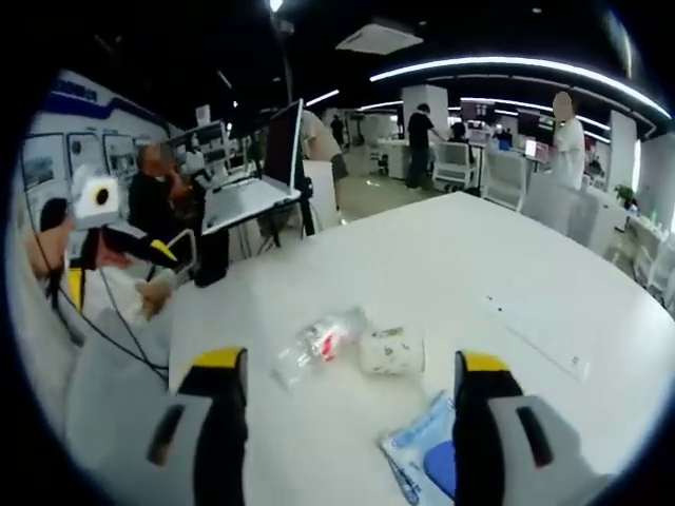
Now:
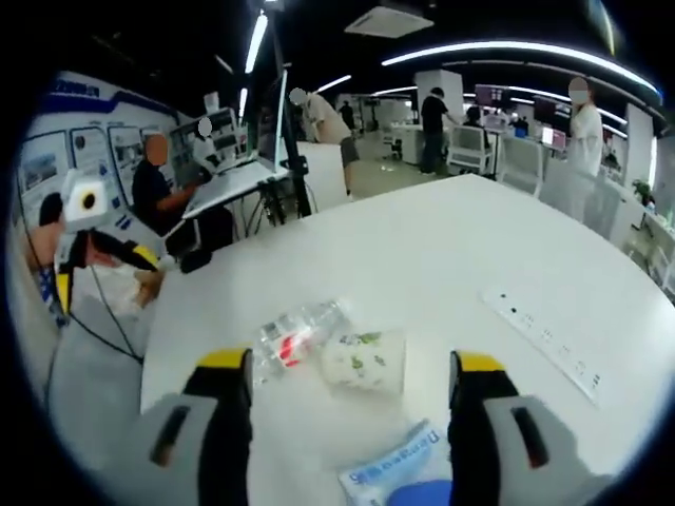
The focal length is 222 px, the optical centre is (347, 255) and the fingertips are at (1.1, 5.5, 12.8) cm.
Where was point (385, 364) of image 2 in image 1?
[410, 349]
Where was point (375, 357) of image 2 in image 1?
[402, 345]
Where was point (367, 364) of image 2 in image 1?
[396, 350]
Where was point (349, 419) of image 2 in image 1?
[382, 397]
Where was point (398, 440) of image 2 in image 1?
[423, 409]
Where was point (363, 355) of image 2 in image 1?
[392, 344]
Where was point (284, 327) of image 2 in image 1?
[324, 328]
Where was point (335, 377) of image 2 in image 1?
[370, 365]
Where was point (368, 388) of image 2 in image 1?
[395, 371]
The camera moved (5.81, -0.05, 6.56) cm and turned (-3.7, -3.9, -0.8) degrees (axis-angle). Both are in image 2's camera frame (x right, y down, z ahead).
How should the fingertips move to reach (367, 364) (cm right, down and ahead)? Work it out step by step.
Match in image 1: (396, 350)
Lens distortion: too large to triangulate
Estimated depth: about 18.7 cm
Right of the camera: about 1.8 cm
Down from the camera: about 10.0 cm
Offset = (right, down, depth) - fingertips = (1.8, 10.0, 18.7) - (1.1, 5.5, 12.8) = (0.7, 4.5, 5.9) cm
Between the fingers? no
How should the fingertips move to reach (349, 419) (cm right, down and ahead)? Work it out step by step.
Match in image 1: (382, 397)
Lens distortion: too large to triangulate
Estimated depth: about 18.7 cm
Right of the camera: about 0.2 cm
Down from the camera: about 17.2 cm
Offset = (right, down, depth) - fingertips = (0.2, 17.2, 18.7) - (1.1, 5.5, 12.8) = (-0.9, 11.7, 5.9) cm
Between the fingers? no
